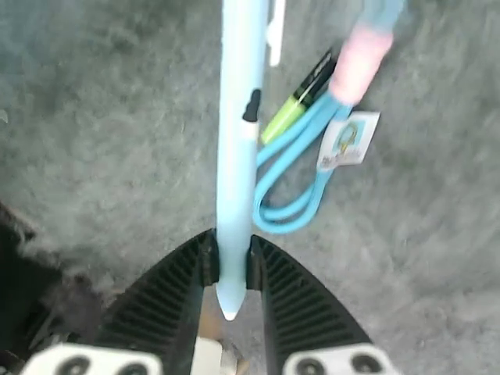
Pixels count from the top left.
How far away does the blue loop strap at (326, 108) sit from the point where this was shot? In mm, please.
approx. 167 millimetres
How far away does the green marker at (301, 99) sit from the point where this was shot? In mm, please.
approx. 168 millimetres
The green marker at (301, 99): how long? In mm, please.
approx. 51 millimetres
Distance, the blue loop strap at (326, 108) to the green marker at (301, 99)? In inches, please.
approx. 0.5 inches
